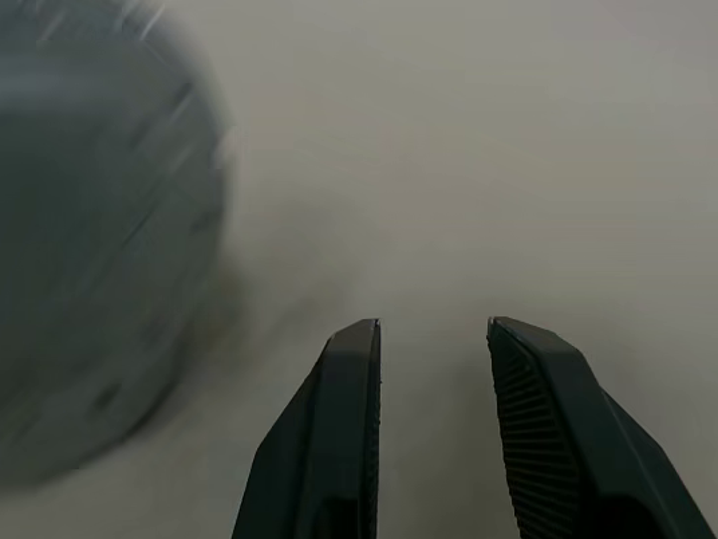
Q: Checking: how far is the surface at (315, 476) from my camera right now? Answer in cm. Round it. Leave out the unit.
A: 6
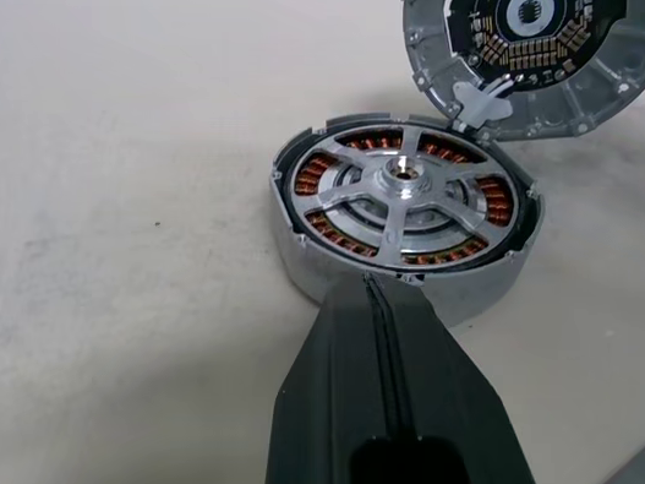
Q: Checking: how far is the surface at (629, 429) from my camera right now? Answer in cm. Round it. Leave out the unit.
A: 14
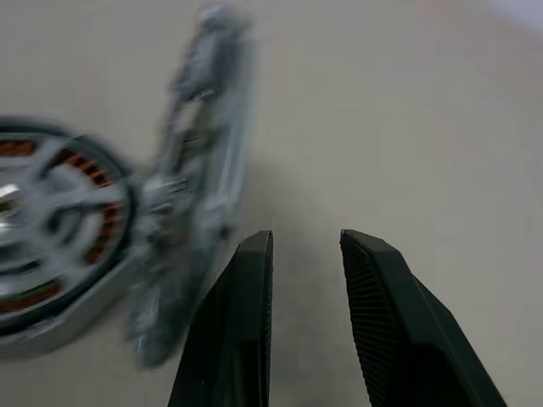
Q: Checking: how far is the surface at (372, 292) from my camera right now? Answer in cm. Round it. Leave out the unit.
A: 7
